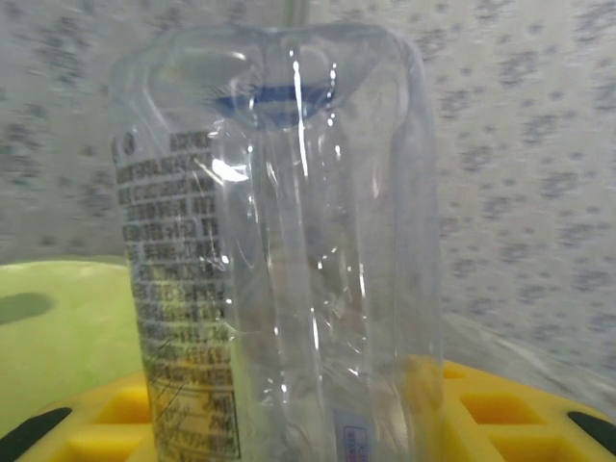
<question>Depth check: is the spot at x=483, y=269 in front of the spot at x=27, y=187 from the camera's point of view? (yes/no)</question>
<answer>No</answer>
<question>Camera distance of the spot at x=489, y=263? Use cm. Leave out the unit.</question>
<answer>63.6</answer>
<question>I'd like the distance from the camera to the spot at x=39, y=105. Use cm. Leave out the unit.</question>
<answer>28.1</answer>
